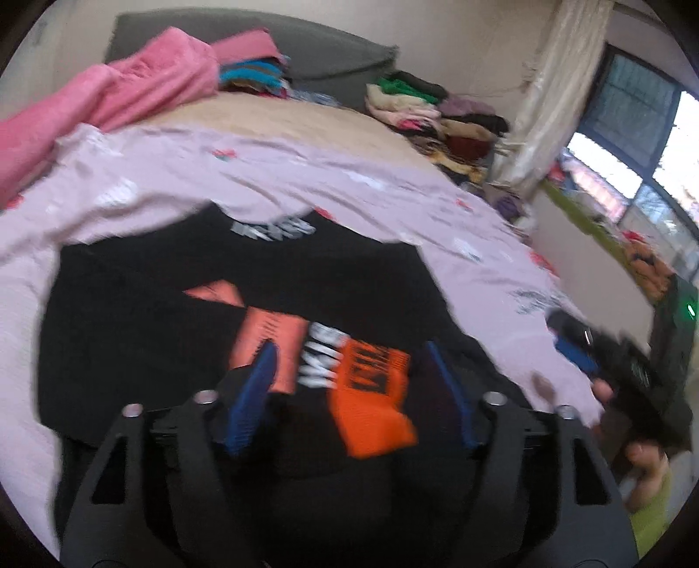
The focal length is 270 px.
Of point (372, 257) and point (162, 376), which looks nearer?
point (162, 376)

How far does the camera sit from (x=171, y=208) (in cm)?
26.2

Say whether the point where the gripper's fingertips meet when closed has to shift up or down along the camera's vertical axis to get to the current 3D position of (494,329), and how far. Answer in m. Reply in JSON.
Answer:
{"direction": "down", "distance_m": 0.035}

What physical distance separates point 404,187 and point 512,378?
484 mm

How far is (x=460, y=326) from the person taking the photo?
30.3cm

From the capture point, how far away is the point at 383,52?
149.5 cm

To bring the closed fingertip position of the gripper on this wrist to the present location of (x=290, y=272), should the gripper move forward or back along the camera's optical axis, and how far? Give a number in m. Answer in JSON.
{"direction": "forward", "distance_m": 0.127}

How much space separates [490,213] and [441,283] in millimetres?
502

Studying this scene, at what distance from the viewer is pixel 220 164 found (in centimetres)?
40.5

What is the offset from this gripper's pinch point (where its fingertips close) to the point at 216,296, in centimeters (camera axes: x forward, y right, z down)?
(7.4, -11.0, -2.0)

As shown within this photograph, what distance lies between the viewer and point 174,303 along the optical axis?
0.597ft

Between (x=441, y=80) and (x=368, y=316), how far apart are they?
98.32 inches

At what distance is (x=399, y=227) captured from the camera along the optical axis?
1.423 ft

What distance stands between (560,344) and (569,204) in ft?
5.90

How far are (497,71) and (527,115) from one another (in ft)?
2.21

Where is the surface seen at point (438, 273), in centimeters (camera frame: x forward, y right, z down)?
(37.3, 12.8, -0.7)

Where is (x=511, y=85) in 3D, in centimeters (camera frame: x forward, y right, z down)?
(151.0, 136.1, -161.4)

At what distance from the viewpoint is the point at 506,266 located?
1.631 feet

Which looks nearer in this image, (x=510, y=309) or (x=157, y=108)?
(x=510, y=309)

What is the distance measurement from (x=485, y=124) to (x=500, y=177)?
438 mm

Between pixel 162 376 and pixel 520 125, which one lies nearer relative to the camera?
pixel 162 376

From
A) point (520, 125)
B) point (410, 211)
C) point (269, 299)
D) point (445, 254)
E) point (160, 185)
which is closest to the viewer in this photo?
point (269, 299)

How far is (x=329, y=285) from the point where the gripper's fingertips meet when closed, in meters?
0.14

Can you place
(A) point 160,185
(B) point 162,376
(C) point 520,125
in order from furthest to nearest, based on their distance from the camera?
(C) point 520,125 > (A) point 160,185 > (B) point 162,376

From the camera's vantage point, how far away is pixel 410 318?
27.2 centimetres

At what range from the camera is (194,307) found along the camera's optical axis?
186 millimetres

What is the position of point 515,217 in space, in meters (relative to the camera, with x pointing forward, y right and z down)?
(1.449, 1.057, -0.384)
